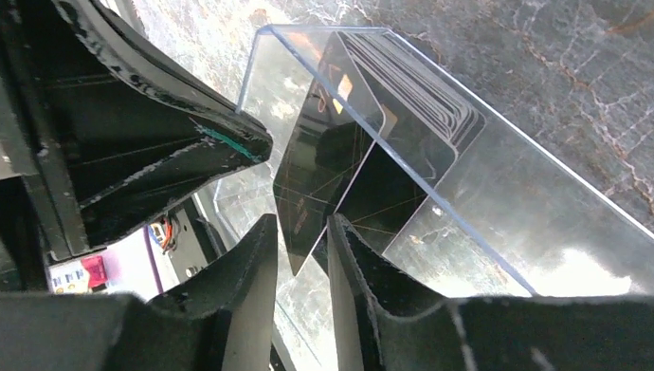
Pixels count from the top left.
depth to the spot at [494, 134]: 0.149 meters
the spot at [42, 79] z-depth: 0.090 meters
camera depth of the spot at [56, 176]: 0.100 meters
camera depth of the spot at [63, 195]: 0.105 meters
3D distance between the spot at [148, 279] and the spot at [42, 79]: 0.472 meters
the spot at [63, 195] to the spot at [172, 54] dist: 0.247 meters
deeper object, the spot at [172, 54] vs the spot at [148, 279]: the spot at [148, 279]
